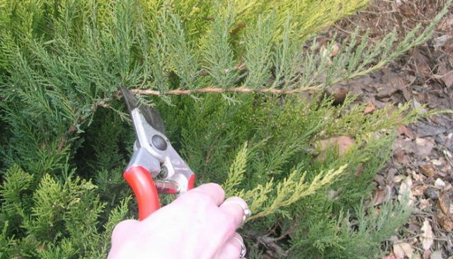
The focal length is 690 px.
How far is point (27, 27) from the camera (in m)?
0.752
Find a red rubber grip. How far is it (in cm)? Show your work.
Pixel: (143, 190)
Edge pixels: (134, 166), (151, 214)
Size in the image = √((151 − 134)² + (214 − 166)²) = 51 px
Actual size ≈ 4.9 cm
Depth = focal length × actual size / size in the image = 690 × 4.9 / 51 = 66.3 cm
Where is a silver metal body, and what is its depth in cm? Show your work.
Pixel: (158, 156)
Edge pixels: (130, 110), (182, 192)
Size in the image = √((182 − 130)² + (192 − 110)²) = 97 px
Actual size ≈ 10.2 cm
Depth = focal length × actual size / size in the image = 690 × 10.2 / 97 = 72.6 cm
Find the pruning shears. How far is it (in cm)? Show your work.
Pixel: (153, 159)
Edge pixels: (128, 90), (159, 207)
Size in the image = √((159 − 128)² + (207 − 90)²) = 121 px
Actual size ≈ 12.8 cm
Depth = focal length × actual size / size in the image = 690 × 12.8 / 121 = 73.0 cm
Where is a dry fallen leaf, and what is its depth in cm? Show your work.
Pixel: (427, 236)
Edge pixels: (426, 220), (427, 249)
Size in the image = √((427 − 426)² + (249 − 220)²) = 29 px
Actual size ≈ 5.4 cm
Depth = focal length × actual size / size in the image = 690 × 5.4 / 29 = 128.5 cm
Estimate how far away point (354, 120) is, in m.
0.955
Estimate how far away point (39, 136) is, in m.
0.804
